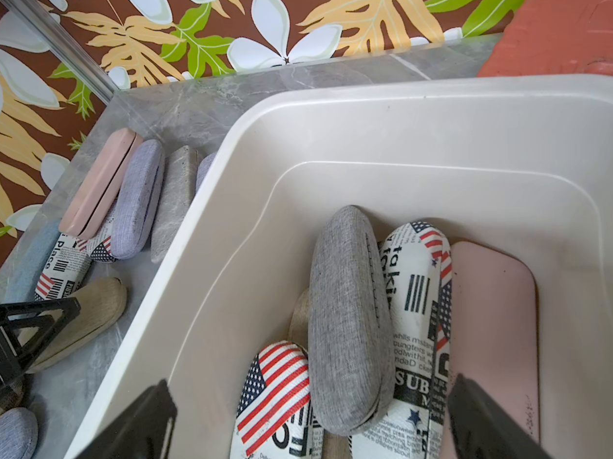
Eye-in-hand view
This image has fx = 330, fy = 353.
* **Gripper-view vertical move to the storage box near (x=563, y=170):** up
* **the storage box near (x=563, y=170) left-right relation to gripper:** right
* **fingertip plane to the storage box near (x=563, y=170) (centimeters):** 10.6
